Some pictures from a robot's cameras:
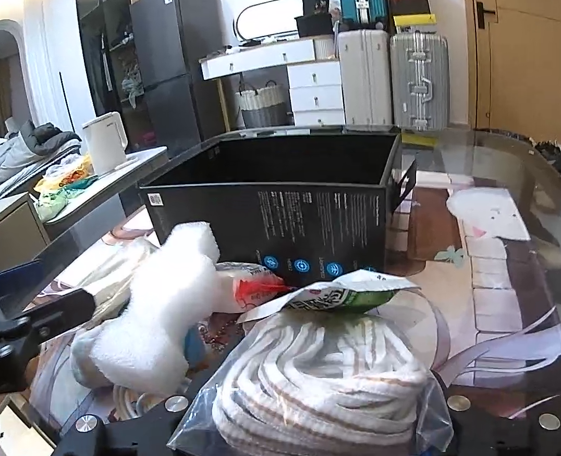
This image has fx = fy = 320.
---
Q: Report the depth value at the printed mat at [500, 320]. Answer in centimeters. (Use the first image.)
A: approx. 15.2 cm
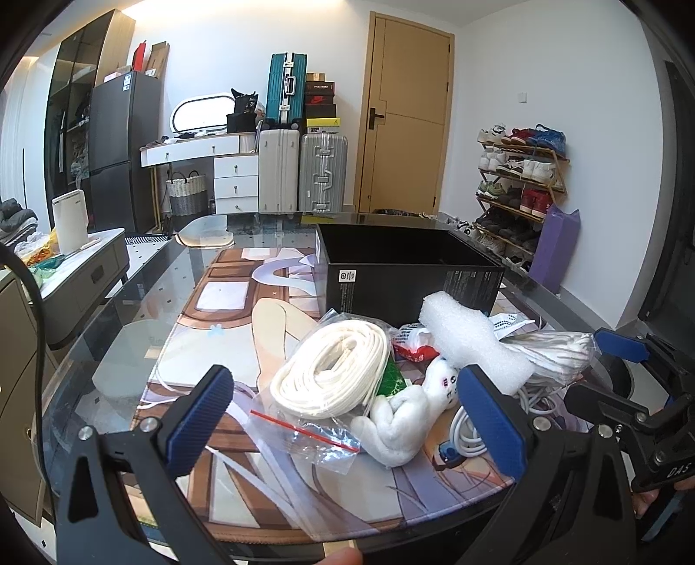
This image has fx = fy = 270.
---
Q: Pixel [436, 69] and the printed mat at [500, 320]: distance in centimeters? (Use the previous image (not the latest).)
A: approx. 185.6 cm
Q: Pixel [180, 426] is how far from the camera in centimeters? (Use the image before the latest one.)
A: approx. 6.5 cm
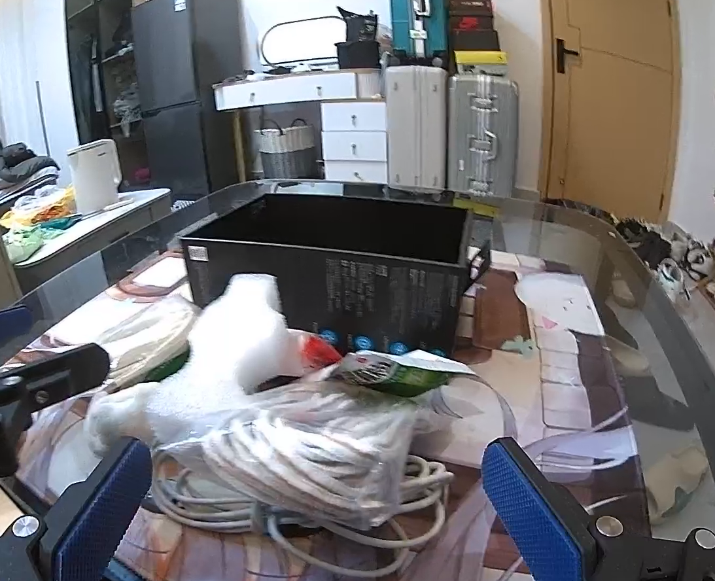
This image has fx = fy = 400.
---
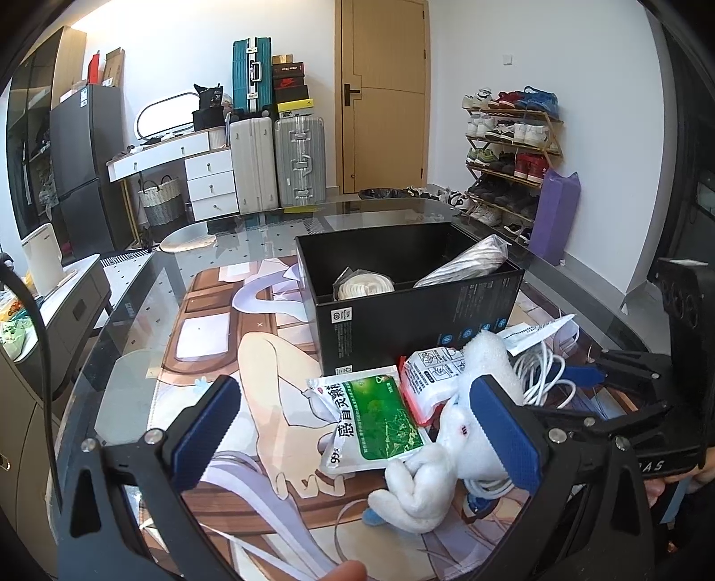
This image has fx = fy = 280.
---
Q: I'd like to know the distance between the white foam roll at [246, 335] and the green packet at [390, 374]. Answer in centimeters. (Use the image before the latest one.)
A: approx. 6.4 cm
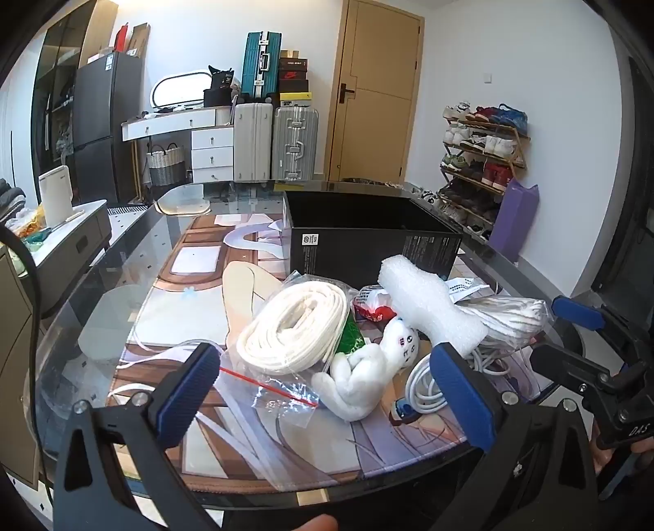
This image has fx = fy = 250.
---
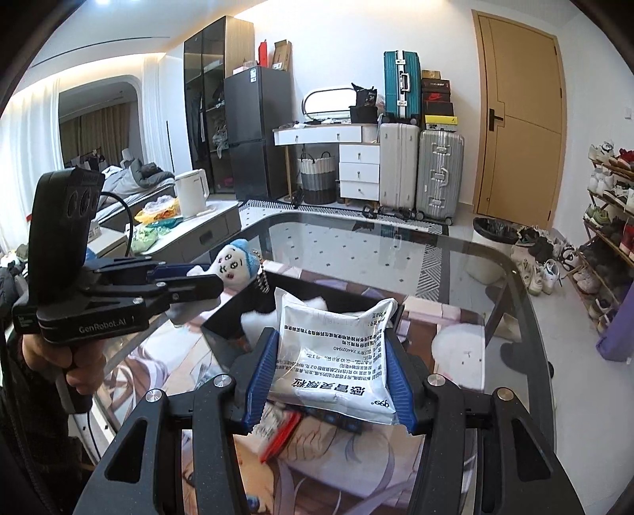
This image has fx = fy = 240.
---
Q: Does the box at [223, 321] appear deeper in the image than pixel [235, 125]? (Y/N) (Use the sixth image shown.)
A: N
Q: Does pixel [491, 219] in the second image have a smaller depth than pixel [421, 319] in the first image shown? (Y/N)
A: N
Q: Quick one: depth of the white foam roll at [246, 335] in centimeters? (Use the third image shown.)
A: approx. 16.5 cm
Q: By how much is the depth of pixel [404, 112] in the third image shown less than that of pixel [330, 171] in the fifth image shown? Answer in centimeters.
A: 61.1 cm
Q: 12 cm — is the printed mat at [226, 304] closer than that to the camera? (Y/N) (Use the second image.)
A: N
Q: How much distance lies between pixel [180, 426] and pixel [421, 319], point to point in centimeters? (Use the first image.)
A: approx. 15.0 cm
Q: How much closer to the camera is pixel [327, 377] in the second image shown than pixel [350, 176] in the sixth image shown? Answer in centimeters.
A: 179.3 cm
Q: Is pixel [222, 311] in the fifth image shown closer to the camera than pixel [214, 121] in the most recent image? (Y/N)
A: Y
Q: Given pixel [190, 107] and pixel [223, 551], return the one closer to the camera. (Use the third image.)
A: pixel [223, 551]
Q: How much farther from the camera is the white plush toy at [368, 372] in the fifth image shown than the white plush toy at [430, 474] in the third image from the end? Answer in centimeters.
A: 2.6 cm
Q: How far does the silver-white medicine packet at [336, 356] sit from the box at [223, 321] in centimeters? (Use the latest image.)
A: approx. 17.7 cm
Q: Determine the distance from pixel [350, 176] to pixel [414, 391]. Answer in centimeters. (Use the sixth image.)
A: approx. 206.8 cm
